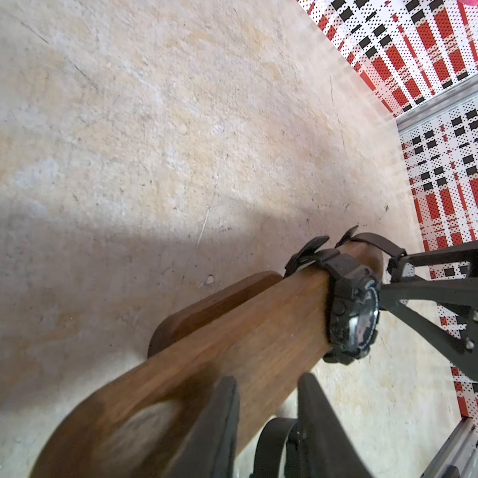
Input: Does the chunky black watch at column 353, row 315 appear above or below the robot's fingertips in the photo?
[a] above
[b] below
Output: [a]
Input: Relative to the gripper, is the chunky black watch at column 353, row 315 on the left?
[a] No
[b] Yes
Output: [a]
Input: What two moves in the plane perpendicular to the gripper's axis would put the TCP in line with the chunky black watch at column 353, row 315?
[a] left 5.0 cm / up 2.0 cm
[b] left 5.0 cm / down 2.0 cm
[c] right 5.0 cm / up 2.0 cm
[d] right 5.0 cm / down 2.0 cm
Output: [d]
